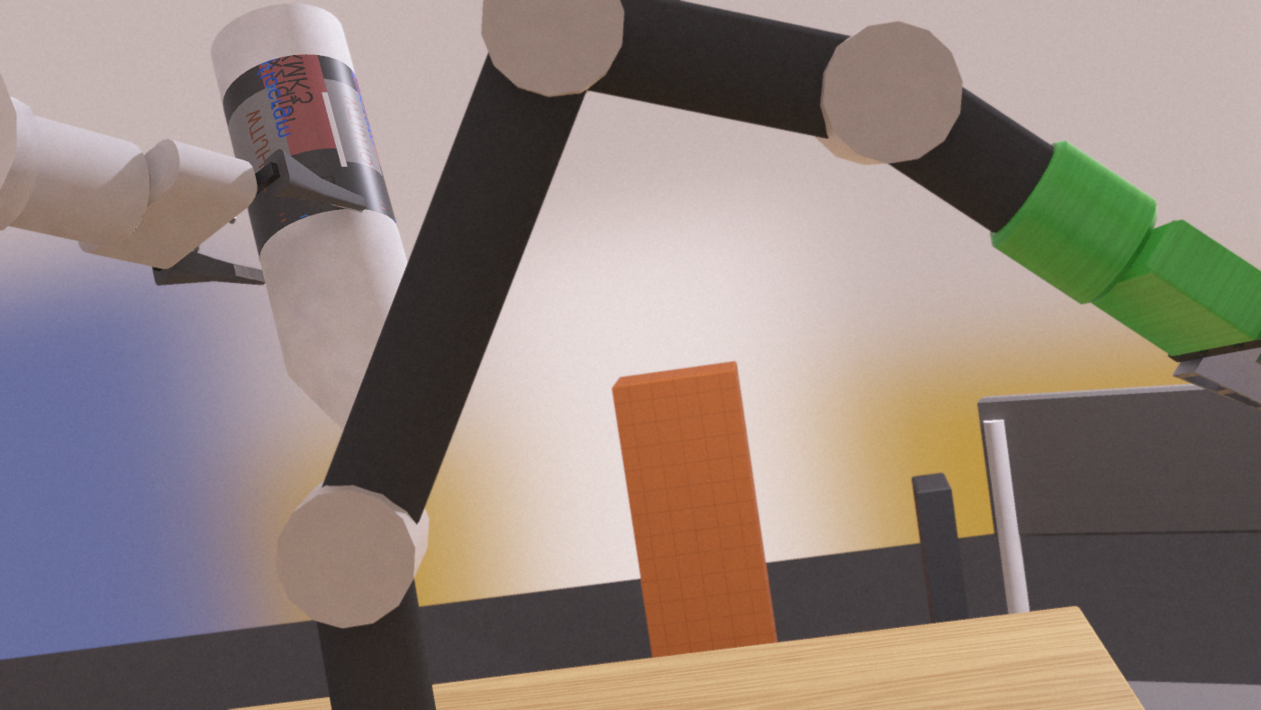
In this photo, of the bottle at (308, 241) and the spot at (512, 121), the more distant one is the bottle at (308, 241).
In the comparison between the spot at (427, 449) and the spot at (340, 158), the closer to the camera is the spot at (427, 449).
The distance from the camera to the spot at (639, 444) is 150.9 in.
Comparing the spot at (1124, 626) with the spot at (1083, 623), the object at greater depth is the spot at (1124, 626).
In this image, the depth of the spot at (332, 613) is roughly 27.0 in.
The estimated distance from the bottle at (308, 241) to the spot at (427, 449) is 15.2 in.
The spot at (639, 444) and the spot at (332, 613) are 124.0 in apart.
